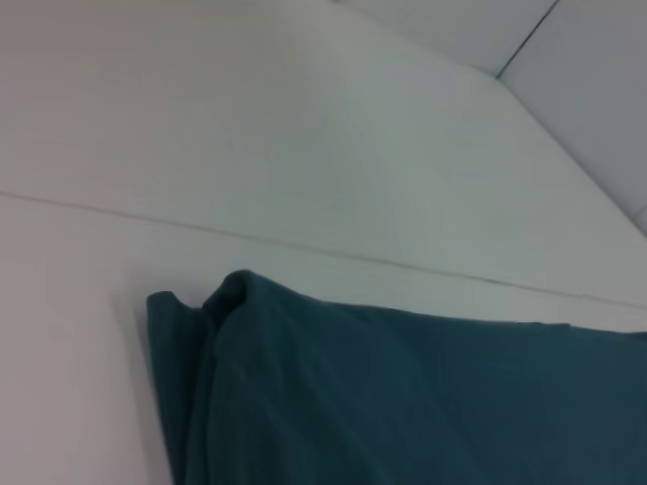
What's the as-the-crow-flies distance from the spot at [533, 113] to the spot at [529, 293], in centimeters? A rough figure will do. ~65 cm
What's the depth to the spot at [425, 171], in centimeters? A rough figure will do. Depth: 65 cm.
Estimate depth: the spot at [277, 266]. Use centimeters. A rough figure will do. Roughly 39 cm.
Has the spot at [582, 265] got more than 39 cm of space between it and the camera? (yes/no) Yes.
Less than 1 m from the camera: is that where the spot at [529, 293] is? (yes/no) Yes.
